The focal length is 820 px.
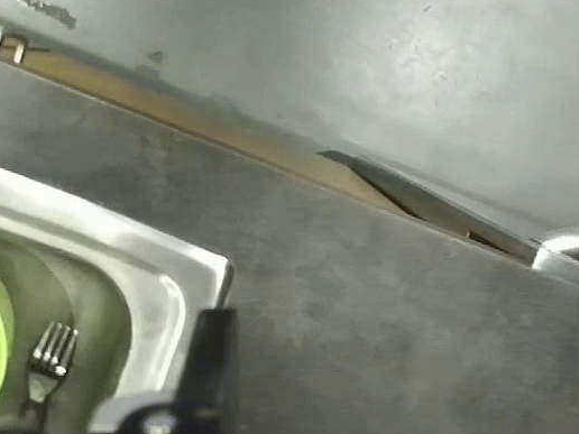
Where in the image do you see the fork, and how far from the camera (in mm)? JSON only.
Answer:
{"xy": [49, 365], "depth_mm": 589}

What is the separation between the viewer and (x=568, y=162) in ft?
4.571

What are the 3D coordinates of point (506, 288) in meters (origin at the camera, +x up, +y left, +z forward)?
(-0.045, -0.135, 0.507)

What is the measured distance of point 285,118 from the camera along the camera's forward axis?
133.6cm

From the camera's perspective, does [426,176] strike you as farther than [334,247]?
Yes

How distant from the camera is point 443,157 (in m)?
1.373

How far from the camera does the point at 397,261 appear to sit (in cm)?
49.9

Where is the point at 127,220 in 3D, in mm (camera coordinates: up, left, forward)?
(-2, 94, 480)

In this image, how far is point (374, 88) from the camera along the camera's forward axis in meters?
1.341

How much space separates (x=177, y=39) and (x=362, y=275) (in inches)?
34.92

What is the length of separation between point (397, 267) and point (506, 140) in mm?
940

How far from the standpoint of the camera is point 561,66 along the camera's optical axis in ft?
4.474

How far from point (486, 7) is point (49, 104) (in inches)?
39.98

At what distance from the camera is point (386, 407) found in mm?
515

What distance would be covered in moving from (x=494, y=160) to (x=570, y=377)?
0.899 meters

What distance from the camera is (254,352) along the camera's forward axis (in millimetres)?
503

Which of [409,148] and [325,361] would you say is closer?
[325,361]

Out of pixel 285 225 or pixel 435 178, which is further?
pixel 435 178
